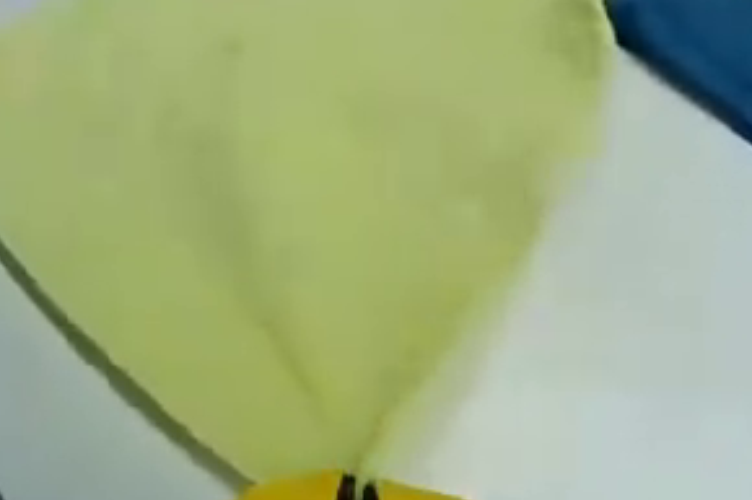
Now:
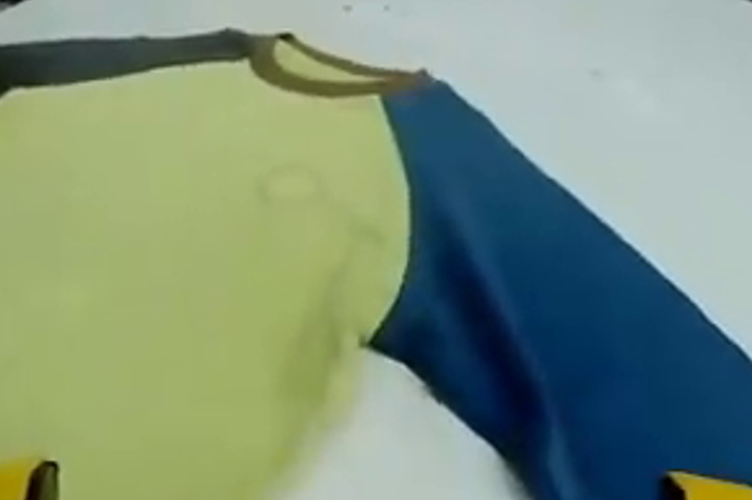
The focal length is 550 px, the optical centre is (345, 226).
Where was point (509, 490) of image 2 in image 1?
[751, 136]
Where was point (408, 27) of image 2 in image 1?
out of view
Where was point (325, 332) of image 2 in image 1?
[582, 32]
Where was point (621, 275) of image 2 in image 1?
out of view
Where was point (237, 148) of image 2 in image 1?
out of view
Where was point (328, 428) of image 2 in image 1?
[611, 95]
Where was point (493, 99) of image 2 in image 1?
out of view
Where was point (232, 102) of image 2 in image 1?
out of view
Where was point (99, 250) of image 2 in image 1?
out of view
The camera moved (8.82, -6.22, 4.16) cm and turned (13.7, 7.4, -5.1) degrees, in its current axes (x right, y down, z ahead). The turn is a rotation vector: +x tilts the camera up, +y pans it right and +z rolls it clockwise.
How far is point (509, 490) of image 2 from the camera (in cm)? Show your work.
Match in image 1: (751, 136)
Lens distortion: too large to triangulate
Estimated depth ≈ 15.6 cm
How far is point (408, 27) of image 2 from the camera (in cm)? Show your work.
Match in image 1: out of view, so can't triangulate
Estimated depth ≈ 44.9 cm
